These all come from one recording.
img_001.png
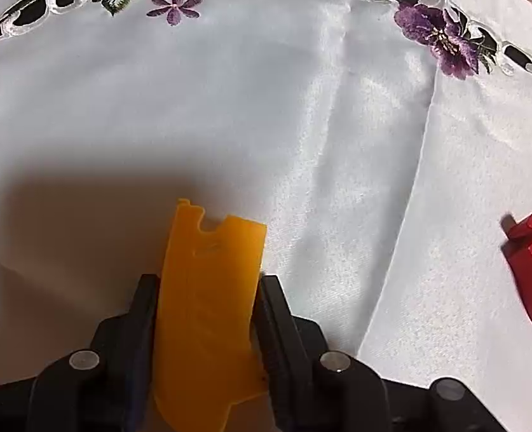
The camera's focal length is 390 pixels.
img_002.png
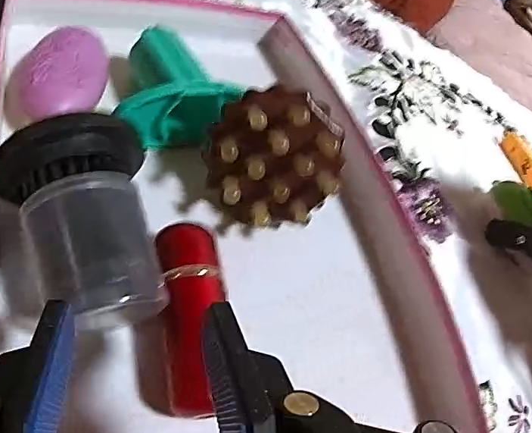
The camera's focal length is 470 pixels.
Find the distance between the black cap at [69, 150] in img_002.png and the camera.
~145mm
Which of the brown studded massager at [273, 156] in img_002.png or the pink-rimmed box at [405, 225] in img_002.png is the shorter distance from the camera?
the brown studded massager
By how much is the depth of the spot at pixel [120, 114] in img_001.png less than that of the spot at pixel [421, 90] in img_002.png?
277mm
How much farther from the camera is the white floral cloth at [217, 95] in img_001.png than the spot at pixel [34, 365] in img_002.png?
73mm
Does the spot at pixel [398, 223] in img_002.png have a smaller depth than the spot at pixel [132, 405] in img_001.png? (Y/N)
N
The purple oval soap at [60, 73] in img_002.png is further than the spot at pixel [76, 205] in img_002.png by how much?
~51mm
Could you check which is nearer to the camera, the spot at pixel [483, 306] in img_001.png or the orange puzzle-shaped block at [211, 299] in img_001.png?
the orange puzzle-shaped block at [211, 299] in img_001.png
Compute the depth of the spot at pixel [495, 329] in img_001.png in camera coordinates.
~136mm
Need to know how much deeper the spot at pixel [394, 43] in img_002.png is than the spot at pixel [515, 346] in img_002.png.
~194mm
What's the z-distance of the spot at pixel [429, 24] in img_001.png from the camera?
~201mm
